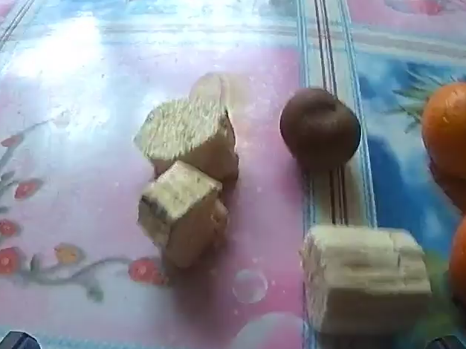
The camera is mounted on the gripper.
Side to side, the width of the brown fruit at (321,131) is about 2.5 cm.
